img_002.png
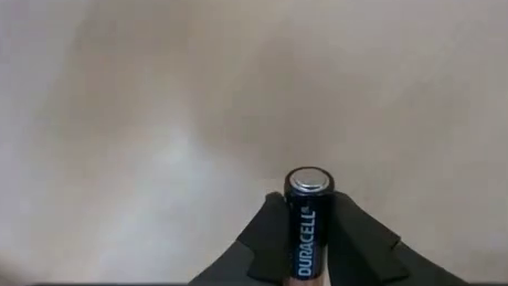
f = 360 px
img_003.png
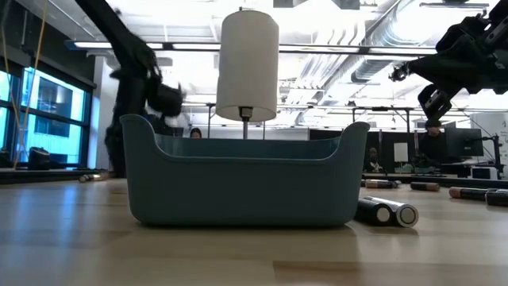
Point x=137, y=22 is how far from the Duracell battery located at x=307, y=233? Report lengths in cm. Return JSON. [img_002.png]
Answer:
{"value_cm": 8}
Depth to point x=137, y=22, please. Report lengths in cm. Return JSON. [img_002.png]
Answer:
{"value_cm": 11}
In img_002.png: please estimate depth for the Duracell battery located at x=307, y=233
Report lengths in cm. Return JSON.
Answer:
{"value_cm": 9}
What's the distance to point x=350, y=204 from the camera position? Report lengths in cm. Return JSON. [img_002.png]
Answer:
{"value_cm": 10}
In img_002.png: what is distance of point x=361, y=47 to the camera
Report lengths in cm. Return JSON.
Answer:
{"value_cm": 11}
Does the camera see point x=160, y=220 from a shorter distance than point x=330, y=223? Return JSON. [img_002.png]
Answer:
{"value": false}
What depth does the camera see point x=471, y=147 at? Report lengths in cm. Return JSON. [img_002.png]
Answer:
{"value_cm": 13}
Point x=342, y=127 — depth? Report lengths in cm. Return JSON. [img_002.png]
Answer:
{"value_cm": 12}
